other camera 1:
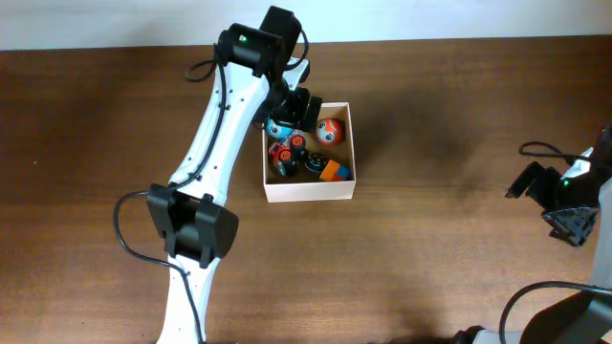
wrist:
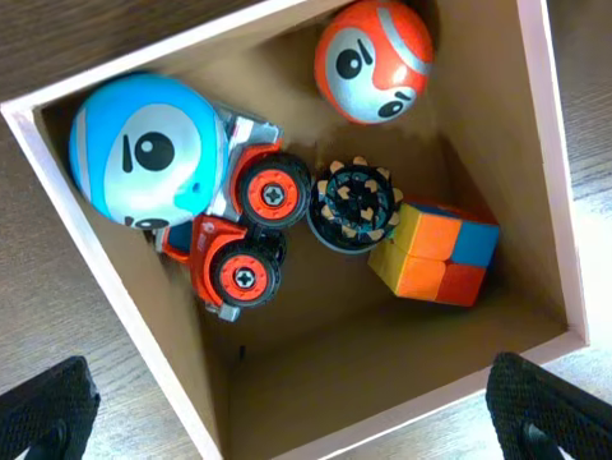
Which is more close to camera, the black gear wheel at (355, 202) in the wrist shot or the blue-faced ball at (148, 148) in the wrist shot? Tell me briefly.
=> The blue-faced ball, it seems.
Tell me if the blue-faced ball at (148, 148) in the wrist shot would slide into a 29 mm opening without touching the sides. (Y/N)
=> N
